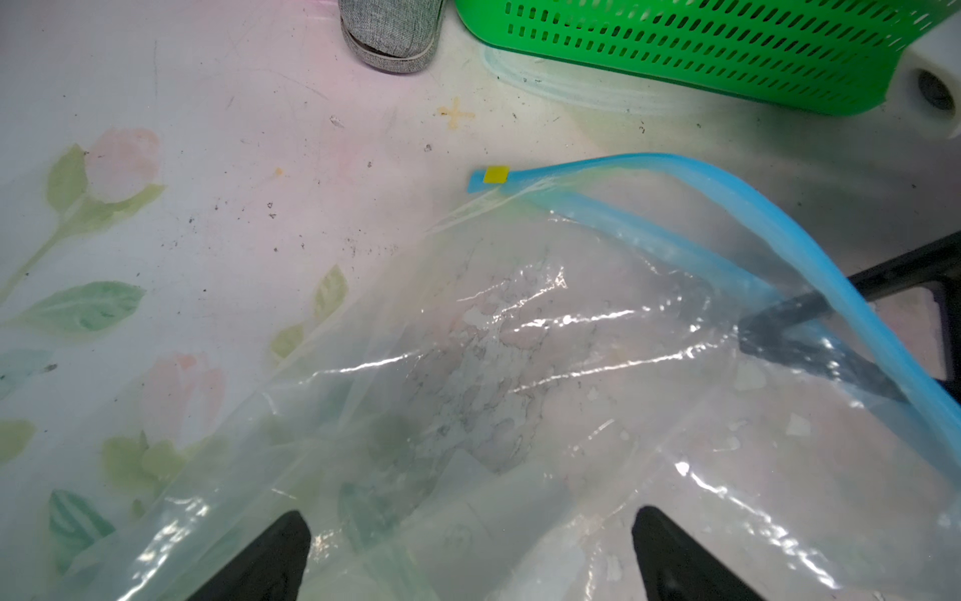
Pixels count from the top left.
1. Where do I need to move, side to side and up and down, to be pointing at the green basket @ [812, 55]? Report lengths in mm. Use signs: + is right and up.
(+201, +130)
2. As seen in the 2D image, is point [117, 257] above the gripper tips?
yes
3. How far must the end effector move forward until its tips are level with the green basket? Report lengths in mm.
181
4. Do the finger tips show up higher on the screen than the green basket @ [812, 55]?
no
